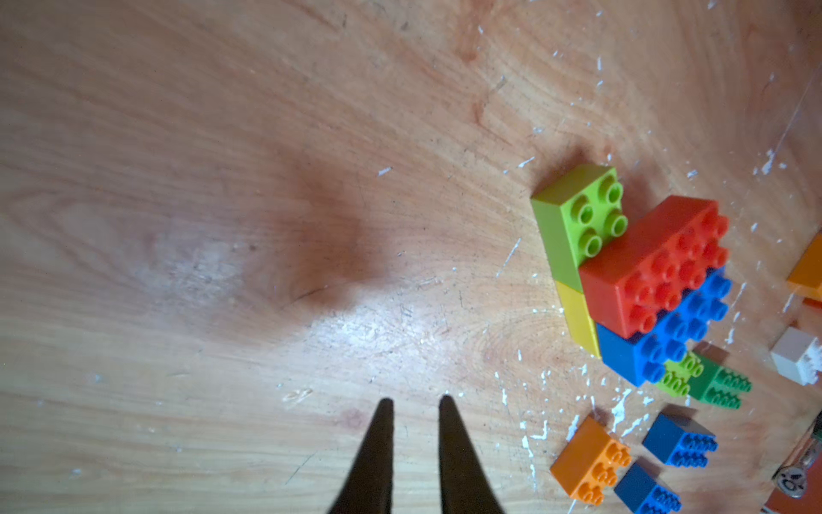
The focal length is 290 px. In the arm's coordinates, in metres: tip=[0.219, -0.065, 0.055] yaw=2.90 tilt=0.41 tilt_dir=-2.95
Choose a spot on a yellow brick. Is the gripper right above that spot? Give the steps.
Yellow brick: at (580, 324)
Spot straight below the gripper: (381, 340)
Offset right in the picture: about 0.110 m
Offset up in the picture: about -0.009 m (measured in the arm's xy plane; from this camera angle, the point appears above the landing spot)
Picture right, in the arm's axes = (cos(yaw), sin(yaw)) = (cos(2.90), sin(2.90)) = (-0.971, 0.239)
Picture up, in the arm's axes = (-sin(yaw), cos(yaw)) = (-0.239, -0.971)
Move = offset right * picture right + offset up * picture up = 0.110 * (-0.971, 0.239) + (-0.009) * (-0.239, -0.971) = (-0.105, 0.035) m
Target = tip + move = (0.219, -0.065) + (-0.105, 0.035) = (0.114, -0.030) m
Distance to move = sqrt((-0.105)^2 + 0.035^2) = 0.111 m
Lined up (within 0.02 m)? 0.111 >= 0.02, so no
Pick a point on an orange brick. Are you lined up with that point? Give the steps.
Orange brick: at (592, 457)
Spot straight below the gripper: (381, 340)
Offset right in the picture: about 0.138 m
Offset up in the picture: about -0.109 m
Picture right, in the arm's axes = (cos(yaw), sin(yaw)) = (cos(2.90), sin(2.90)) = (-0.971, 0.239)
Picture up, in the arm's axes = (-sin(yaw), cos(yaw)) = (-0.239, -0.971)
Move = offset right * picture right + offset up * picture up = 0.138 * (-0.971, 0.239) + (-0.109) * (-0.239, -0.971) = (-0.108, 0.139) m
Target = tip + move = (0.219, -0.065) + (-0.108, 0.139) = (0.111, 0.074) m
Distance to move = sqrt((-0.108)^2 + 0.139^2) = 0.176 m
Lined up (within 0.02 m)? 0.176 >= 0.02, so no
